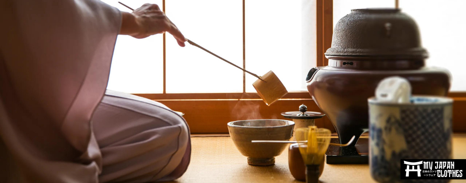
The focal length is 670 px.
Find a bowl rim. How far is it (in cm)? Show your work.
Pixel: (234, 125)
Opposite edges: (227, 123), (294, 123)
Apparent size = 294 - 227 = 67 px
Physical size ~ 12.2 cm
Depth = focal length * physical size / apparent size = 670 * 12.2 / 67 = 122.0 cm
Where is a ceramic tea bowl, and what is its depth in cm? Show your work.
Pixel: (260, 133)
Opposite edges: (231, 139), (291, 137)
Apparent size = sqrt((291 - 231)**2 + (139 - 137)**2) = 60 px
Physical size ~ 10.5 cm
Depth = focal length * physical size / apparent size = 670 * 10.5 / 60 = 117.2 cm
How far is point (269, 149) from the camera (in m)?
1.18
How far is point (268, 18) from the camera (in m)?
1.61
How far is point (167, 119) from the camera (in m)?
1.11
